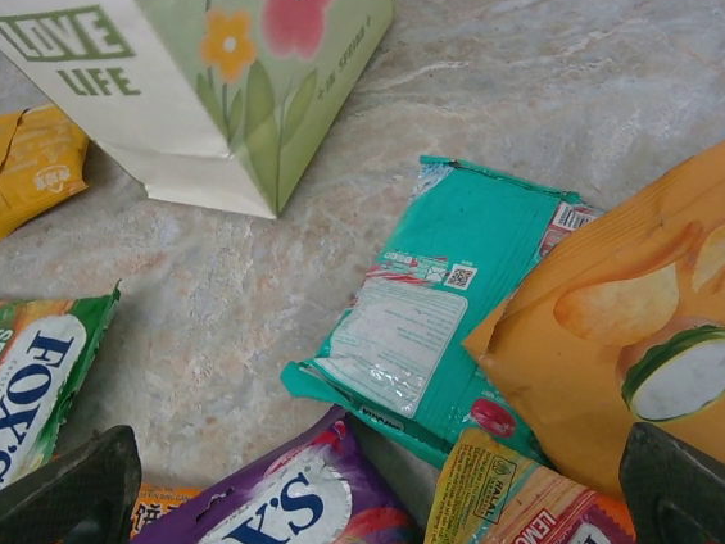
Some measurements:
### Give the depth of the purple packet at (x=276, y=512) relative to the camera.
188 mm.

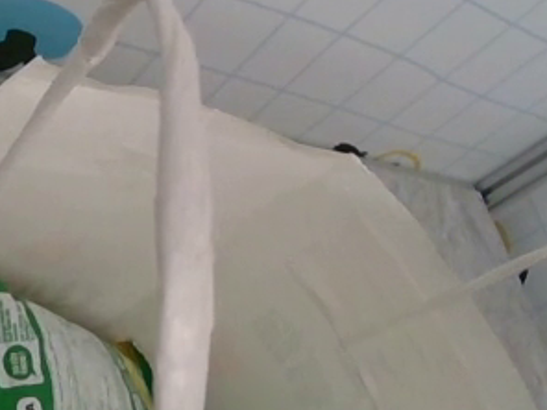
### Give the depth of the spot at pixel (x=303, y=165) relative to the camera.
238 mm.

